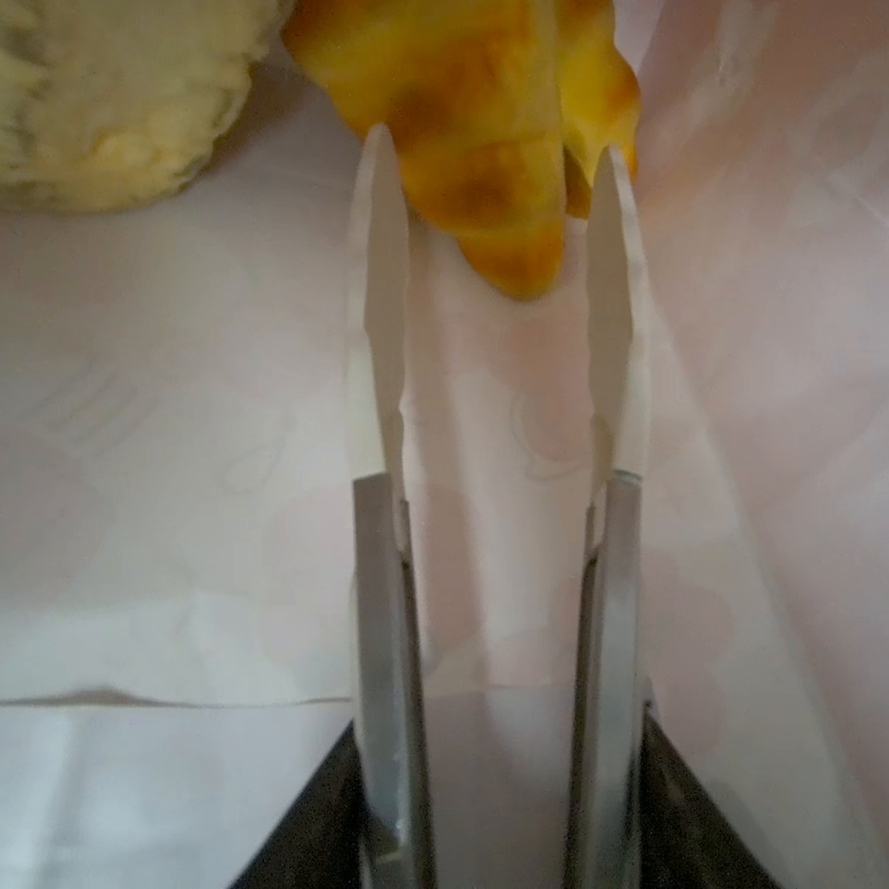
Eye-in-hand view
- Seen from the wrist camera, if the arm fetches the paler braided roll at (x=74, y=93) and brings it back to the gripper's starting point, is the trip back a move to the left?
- no
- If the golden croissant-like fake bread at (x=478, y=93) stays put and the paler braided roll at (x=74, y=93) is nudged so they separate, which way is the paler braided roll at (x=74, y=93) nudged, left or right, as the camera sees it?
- left
